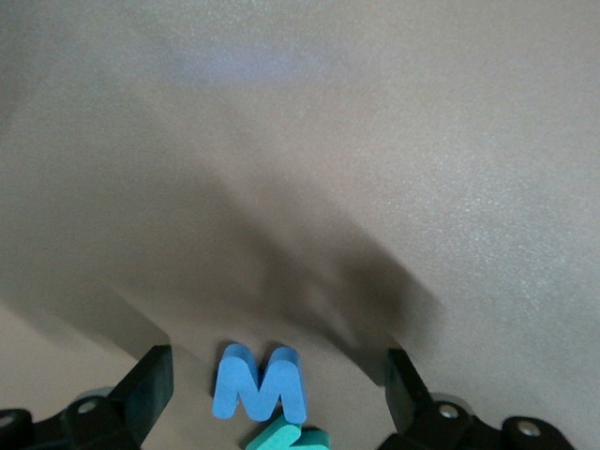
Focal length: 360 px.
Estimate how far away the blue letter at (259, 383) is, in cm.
14.2
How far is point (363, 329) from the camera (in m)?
0.14
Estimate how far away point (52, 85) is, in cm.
11.7
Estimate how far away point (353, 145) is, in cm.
11.8
